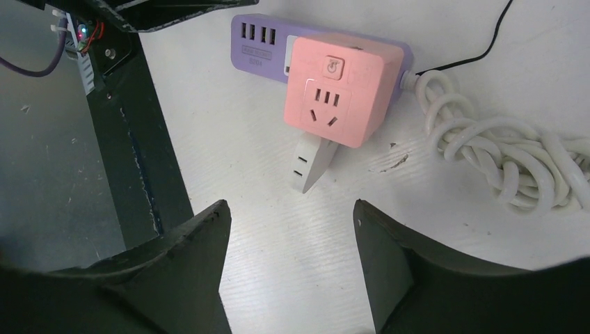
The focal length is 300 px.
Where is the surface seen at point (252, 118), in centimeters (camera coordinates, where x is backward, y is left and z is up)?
(-31.4, 4.5, 5.3)

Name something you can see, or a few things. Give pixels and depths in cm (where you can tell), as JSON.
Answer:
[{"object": "small white adapter", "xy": [311, 163], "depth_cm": 21.5}, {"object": "coiled white cable", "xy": [501, 160]}]

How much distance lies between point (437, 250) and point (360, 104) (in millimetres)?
113

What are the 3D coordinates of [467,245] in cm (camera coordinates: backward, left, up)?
(-23.5, -13.6, -5.9)

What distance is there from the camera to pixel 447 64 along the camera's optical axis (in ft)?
0.782

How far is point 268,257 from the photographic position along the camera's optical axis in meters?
0.308

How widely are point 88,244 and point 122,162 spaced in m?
0.140

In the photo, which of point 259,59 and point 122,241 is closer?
point 259,59

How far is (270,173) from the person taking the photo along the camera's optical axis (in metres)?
0.306

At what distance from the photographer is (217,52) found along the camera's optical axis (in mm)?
332

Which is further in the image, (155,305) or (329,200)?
(329,200)

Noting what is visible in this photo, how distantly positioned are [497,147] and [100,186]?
464 millimetres

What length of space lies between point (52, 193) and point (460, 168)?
56.1cm

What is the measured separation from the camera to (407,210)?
0.831 feet

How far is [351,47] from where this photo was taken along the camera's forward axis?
0.172 meters

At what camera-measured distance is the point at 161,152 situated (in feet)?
1.209

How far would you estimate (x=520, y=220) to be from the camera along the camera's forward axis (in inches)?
8.68

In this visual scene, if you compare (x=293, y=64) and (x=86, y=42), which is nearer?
(x=293, y=64)
